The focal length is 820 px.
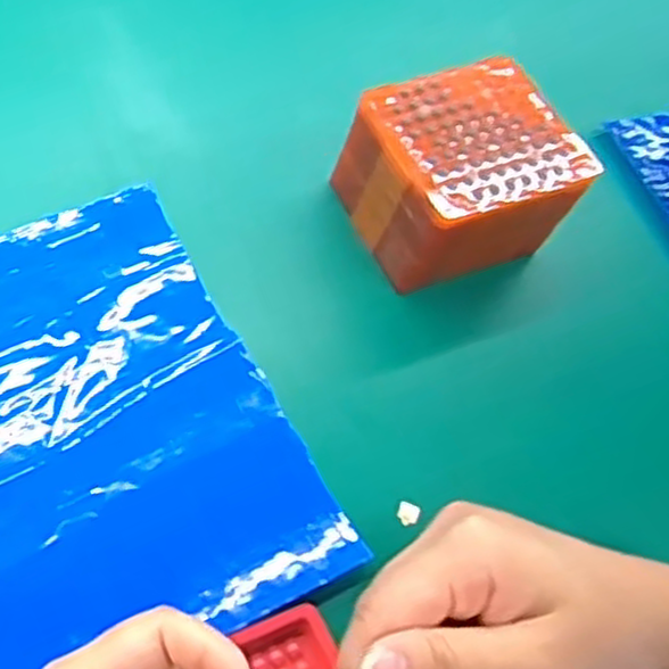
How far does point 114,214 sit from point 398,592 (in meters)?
0.252

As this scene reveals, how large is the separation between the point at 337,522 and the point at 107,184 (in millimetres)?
215

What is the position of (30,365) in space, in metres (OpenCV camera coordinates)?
(-0.147, 0.015, 0.378)

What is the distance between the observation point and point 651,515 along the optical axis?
511 mm

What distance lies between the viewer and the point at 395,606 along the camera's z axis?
0.271 meters

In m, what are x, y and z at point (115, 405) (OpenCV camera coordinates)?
(-0.104, 0.034, 0.378)

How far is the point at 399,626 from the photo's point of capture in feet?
0.886

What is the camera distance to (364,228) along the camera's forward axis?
45.0cm

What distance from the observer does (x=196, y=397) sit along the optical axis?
38.8cm

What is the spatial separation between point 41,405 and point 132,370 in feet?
0.154

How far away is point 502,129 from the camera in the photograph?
0.422 m

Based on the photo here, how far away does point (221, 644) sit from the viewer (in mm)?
247

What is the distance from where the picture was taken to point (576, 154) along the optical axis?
425 millimetres

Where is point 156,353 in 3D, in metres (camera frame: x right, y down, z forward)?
(-0.088, 0.009, 0.395)

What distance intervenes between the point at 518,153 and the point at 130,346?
0.208 meters

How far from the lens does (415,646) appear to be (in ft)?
0.861
